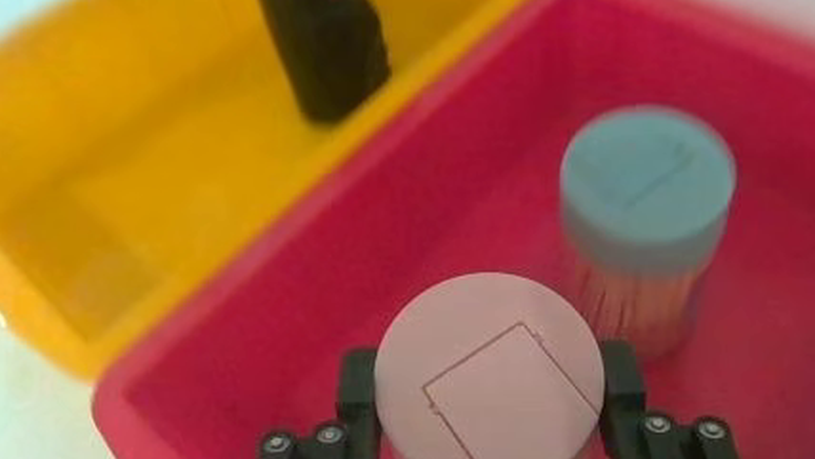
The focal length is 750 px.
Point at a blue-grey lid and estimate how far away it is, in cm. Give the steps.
Pixel: (650, 174)
Edge pixels: (560, 189), (734, 189)
Apparent size = 734 − 560 = 174 px
Actual size ≈ 4.7 cm
Depth = focal length × actual size ÷ apparent size = 750 × 4.7 ÷ 174 = 20.3 cm
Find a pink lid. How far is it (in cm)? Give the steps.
Pixel: (488, 364)
Edge pixels: (386, 428), (599, 353)
Apparent size = √((599 − 386)² + (428 − 353)²) = 226 px
Actual size ≈ 4.9 cm
Depth = focal length × actual size ÷ apparent size = 750 × 4.9 ÷ 226 = 16.3 cm
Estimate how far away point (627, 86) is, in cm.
31.1
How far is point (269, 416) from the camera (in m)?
0.264
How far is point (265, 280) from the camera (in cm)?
23.2
